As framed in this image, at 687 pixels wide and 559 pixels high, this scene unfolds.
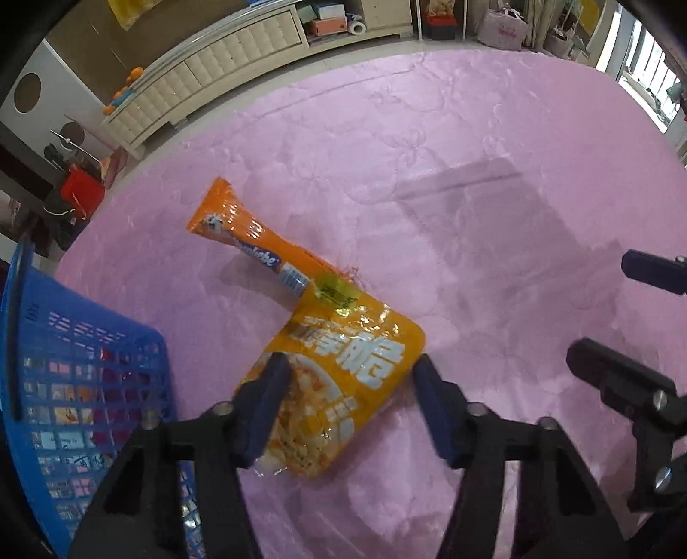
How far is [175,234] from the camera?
16.8 centimetres

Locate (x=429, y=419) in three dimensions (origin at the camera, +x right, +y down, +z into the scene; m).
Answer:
(0.031, 0.048, 0.085)

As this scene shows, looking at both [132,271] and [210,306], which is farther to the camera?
[132,271]

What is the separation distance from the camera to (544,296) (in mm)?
109

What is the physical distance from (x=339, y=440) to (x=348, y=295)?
0.203 ft

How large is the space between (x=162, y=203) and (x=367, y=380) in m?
0.22

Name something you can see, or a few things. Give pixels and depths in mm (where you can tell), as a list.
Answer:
- blue basket (65, 387)
- orange snack tube (253, 245): 113 mm
- yellow snack bag (339, 387): 99 mm

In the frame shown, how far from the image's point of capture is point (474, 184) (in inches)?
5.26

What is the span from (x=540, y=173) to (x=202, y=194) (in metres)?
0.25

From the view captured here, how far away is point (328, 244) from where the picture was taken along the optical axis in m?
0.14

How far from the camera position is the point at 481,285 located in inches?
4.65

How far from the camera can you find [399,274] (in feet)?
0.42

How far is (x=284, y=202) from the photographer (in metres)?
0.15

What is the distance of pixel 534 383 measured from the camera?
0.325 feet

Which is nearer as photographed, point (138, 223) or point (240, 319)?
point (240, 319)

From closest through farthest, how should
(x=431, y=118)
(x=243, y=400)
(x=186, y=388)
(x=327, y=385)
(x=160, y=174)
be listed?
(x=243, y=400) → (x=327, y=385) → (x=186, y=388) → (x=431, y=118) → (x=160, y=174)

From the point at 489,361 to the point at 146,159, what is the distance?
1597mm

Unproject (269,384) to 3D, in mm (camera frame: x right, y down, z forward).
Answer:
(-28, 35, 89)
